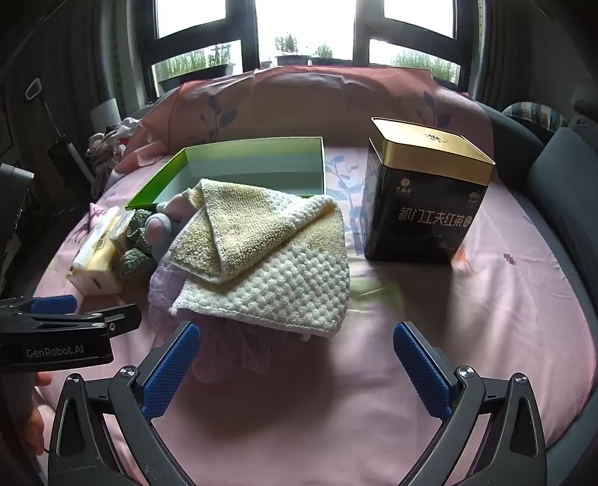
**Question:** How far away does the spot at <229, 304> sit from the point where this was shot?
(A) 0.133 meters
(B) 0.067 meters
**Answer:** (A) 0.133 meters

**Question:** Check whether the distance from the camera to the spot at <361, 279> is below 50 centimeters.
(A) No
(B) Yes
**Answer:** (B) Yes

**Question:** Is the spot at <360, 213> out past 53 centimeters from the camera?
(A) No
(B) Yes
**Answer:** (A) No

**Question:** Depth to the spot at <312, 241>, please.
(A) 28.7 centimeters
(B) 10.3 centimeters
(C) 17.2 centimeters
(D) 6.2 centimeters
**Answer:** (C) 17.2 centimeters

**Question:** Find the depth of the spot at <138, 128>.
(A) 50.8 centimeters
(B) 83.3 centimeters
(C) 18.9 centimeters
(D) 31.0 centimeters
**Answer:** (A) 50.8 centimeters

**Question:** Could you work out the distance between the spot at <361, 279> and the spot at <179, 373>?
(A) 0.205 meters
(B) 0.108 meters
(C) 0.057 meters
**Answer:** (A) 0.205 meters

